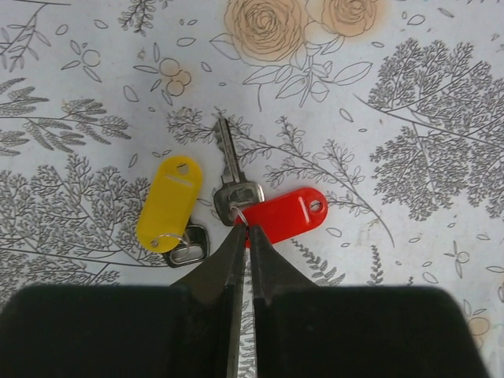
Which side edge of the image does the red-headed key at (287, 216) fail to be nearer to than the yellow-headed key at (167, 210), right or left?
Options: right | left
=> left
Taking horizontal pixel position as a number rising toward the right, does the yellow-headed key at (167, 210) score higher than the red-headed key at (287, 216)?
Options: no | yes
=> no
